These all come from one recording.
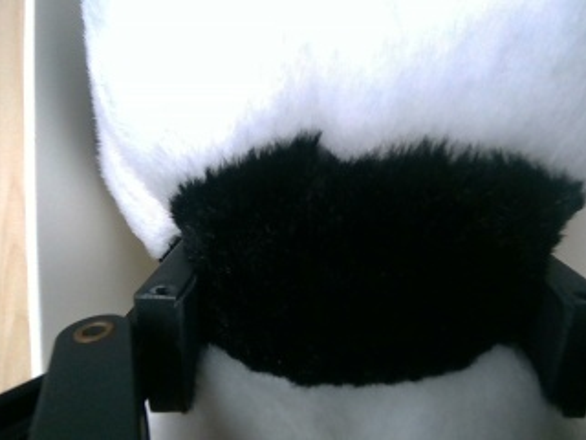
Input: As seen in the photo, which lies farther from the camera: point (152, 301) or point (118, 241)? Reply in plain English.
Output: Point (118, 241) is further away.
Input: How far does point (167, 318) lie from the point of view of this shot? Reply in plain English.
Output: The depth is 0.070m.
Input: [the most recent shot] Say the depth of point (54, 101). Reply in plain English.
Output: 0.270m, roughly.
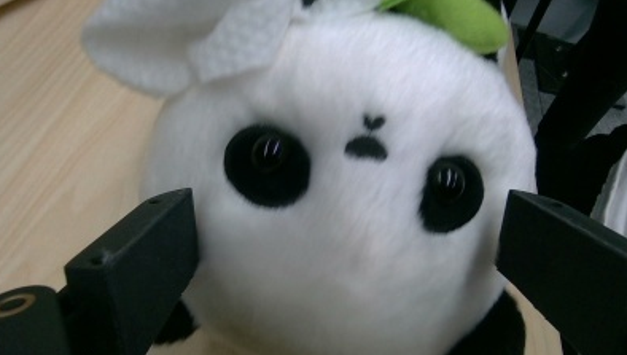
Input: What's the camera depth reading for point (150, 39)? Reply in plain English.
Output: Point (150, 39) sits about 0.105m away.
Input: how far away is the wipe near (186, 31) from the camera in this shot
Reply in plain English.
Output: It's roughly 0.102m from the lens.
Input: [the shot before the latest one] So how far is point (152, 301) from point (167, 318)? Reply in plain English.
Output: Somewhere around 0.004m.
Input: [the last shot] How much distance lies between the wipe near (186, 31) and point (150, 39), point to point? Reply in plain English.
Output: They're about 0.012m apart.
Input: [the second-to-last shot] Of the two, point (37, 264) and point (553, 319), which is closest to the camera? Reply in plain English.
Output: Pretty sure it's point (553, 319).
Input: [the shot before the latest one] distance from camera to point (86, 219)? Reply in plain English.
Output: Depth: 0.257m.
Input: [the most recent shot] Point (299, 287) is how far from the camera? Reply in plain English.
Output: Somewhere near 0.079m.
